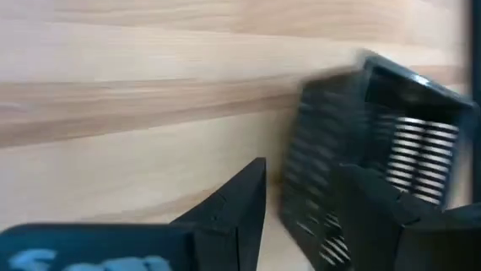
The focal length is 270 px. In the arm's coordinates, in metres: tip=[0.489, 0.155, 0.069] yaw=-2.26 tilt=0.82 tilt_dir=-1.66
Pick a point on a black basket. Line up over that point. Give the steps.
Black basket: pixel (357, 101)
Spot straight below the gripper: (215, 158)
Offset right in the image ≈ 0.049 m
Offset up in the image ≈ 0.031 m
Image right, in the arm's axes = (cos(yaw), sin(yaw)) = (cos(-2.26), sin(-2.26)) = (-0.636, -0.772)
Image up, in the arm's axes = (-sin(yaw), cos(yaw)) = (0.772, -0.636)
Move = offset right × image right + offset up × image up = 0.049 × (-0.636, -0.772) + 0.031 × (0.772, -0.636) = (-0.007, -0.058) m
Goal = tip + move = (0.489, 0.155) + (-0.007, -0.058) = (0.482, 0.097) m
Distance to move = √((-0.007)² + (-0.058)²) = 0.058 m
Already lined up (within 0.02 m)? 0.058 ≥ 0.02, so no
